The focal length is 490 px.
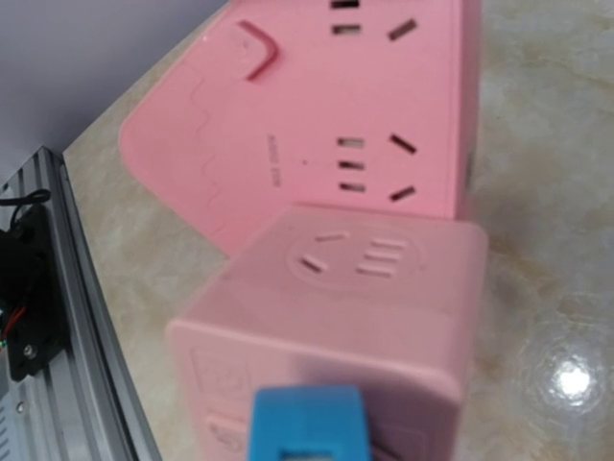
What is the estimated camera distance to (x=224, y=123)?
0.459 feet

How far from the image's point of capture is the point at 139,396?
0.314 metres

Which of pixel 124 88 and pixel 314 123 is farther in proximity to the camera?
pixel 124 88

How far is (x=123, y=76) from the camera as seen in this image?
1.846ft

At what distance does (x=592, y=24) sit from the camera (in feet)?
0.959

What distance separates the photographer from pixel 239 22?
0.123m

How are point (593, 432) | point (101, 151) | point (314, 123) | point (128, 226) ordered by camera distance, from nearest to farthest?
point (314, 123) → point (593, 432) → point (128, 226) → point (101, 151)

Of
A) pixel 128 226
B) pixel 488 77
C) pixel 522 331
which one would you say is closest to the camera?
pixel 522 331

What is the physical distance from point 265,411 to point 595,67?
312mm

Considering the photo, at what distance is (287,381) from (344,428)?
2.0 centimetres

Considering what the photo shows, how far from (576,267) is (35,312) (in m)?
0.416

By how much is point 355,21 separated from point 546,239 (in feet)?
0.604

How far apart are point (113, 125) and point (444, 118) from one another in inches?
18.76

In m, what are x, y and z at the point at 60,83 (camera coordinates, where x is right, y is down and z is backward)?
(-0.289, -0.177, -0.537)

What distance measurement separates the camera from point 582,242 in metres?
0.232

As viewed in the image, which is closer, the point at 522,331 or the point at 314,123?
the point at 314,123

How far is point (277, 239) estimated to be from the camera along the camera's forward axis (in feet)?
0.382

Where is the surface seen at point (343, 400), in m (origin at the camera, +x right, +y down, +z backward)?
(0.006, 0.025, -0.070)

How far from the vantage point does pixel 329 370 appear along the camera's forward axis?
0.079 m

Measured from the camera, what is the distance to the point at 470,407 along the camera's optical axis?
0.723 ft

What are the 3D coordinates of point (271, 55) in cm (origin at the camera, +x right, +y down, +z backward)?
(-0.8, -4.6, -12.3)

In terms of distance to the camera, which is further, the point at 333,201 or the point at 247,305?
the point at 333,201

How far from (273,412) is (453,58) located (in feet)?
0.277
